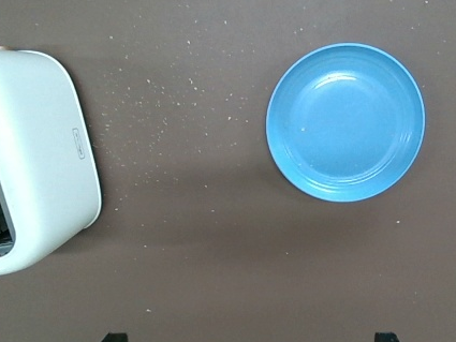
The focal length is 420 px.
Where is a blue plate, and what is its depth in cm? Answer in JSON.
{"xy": [346, 120], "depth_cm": 53.3}
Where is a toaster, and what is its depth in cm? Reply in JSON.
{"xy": [10, 132], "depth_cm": 38.2}
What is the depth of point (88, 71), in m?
0.518
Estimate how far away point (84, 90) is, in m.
0.524
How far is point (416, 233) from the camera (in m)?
0.580
